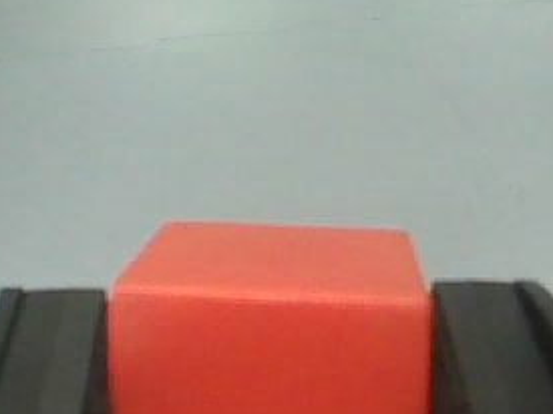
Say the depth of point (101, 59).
Approximately 1.73 metres
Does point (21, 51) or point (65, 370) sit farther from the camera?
Point (21, 51)
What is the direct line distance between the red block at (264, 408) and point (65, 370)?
Approximately 0.02 metres
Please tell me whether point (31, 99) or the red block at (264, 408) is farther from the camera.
Point (31, 99)
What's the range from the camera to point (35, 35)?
Approximately 1.98 metres
